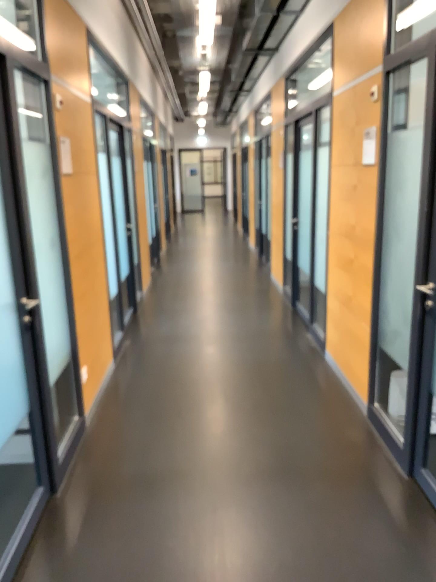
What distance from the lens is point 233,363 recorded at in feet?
13.4

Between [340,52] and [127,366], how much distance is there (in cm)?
290

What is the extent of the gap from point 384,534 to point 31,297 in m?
1.87

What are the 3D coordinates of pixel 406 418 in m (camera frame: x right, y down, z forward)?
(0.95, 0.67, 2.48)

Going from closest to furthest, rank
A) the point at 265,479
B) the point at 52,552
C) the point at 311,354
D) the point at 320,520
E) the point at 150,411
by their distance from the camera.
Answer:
the point at 52,552, the point at 320,520, the point at 265,479, the point at 150,411, the point at 311,354

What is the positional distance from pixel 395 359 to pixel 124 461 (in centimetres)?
161

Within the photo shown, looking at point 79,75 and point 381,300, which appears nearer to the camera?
point 381,300

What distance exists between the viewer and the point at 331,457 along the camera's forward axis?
108 inches

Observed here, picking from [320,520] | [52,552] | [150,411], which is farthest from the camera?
[150,411]

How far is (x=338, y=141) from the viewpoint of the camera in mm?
3609

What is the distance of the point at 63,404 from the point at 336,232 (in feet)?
7.55

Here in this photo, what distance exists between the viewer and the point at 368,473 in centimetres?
258

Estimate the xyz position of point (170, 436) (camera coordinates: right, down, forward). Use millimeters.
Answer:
(-285, 924, 2996)

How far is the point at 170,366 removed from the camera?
160 inches

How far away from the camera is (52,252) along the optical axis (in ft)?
8.71

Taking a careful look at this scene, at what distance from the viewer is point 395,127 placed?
3256mm

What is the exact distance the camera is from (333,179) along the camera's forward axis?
376cm

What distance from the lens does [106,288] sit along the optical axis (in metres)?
4.02

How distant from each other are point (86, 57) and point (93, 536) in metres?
3.07

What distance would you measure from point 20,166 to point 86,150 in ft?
4.53

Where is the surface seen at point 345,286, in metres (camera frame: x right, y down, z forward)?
(0.92, 0.01, 3.53)

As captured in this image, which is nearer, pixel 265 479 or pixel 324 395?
pixel 265 479

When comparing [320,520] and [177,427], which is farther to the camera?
[177,427]
